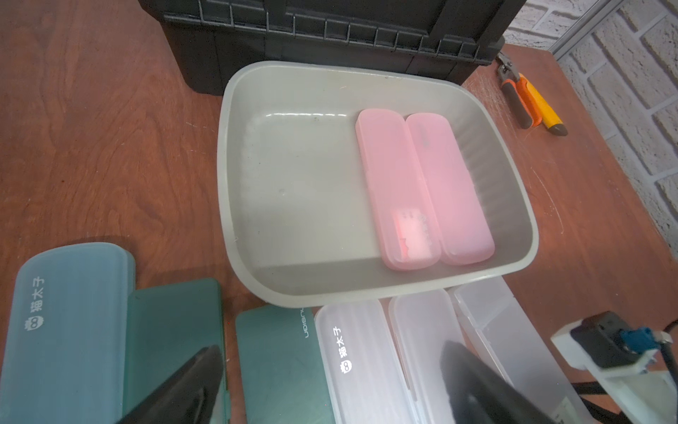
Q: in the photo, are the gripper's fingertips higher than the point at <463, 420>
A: Yes.
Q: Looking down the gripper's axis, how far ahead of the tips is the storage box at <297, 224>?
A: Estimated 7.0 in.
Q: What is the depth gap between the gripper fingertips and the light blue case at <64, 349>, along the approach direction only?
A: The light blue case at <64, 349> is 2.3 in ahead.
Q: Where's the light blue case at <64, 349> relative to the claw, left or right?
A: Left, as far as I can tell.
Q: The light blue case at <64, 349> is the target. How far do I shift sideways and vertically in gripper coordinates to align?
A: To center the light blue case at <64, 349> on the tool axis, the gripper moves 8.2 in to the left and 3.1 in down.
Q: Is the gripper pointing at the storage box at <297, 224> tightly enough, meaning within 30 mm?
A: No.
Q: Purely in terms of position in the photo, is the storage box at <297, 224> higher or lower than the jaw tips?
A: The storage box at <297, 224> is higher in the photo.
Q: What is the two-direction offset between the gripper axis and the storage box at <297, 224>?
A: The in-plane displacement from the gripper axis to the storage box at <297, 224> amounts to 1.6 in to the left and 1.6 in down.
